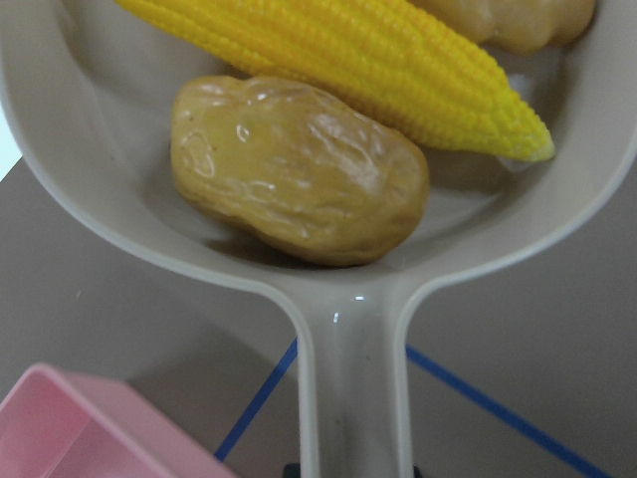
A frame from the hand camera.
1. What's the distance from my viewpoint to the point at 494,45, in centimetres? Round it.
Approx. 18 cm
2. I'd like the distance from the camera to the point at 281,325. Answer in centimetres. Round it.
Approx. 42 cm
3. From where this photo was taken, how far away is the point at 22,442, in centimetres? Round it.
Approx. 37 cm
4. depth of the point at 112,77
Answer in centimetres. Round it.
Approx. 18 cm
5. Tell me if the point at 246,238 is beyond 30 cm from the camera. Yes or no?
No
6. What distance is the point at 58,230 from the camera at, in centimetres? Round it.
Approx. 50 cm
